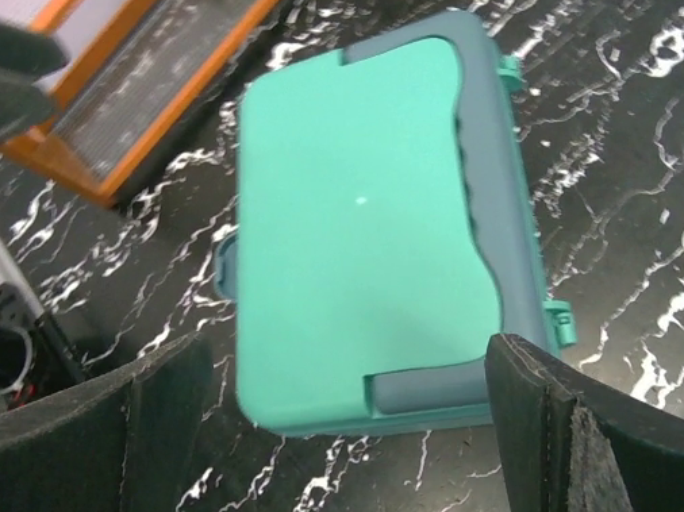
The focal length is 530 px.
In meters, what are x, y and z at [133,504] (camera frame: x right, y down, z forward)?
(-0.039, 0.046, 0.098)

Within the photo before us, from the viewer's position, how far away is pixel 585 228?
36.8 centimetres

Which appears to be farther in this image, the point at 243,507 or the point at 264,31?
the point at 264,31

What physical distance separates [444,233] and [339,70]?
0.119 meters

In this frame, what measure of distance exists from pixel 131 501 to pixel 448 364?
0.151 meters

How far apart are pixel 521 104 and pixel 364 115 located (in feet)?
0.643

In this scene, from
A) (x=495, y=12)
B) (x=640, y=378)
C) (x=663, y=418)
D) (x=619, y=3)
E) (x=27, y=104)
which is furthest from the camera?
(x=495, y=12)

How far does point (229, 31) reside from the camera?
58.7cm

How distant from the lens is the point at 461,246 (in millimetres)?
238

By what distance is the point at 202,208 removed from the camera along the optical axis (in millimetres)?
522

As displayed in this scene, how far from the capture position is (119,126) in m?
0.607

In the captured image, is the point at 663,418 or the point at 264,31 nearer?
the point at 663,418

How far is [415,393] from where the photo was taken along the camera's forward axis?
225 mm

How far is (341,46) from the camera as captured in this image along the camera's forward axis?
0.521m

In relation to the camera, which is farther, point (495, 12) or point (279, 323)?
point (495, 12)

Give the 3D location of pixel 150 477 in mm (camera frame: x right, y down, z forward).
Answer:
(-38, 44, 106)

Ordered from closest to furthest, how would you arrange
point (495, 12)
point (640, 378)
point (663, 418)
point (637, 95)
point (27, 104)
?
point (663, 418) < point (27, 104) < point (640, 378) < point (637, 95) < point (495, 12)

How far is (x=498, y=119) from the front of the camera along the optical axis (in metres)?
0.255

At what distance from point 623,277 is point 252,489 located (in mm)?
314

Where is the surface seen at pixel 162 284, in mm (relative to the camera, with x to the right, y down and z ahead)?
(-168, 27, 511)

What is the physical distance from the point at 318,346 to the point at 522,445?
0.485 feet

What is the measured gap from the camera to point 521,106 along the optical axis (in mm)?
422
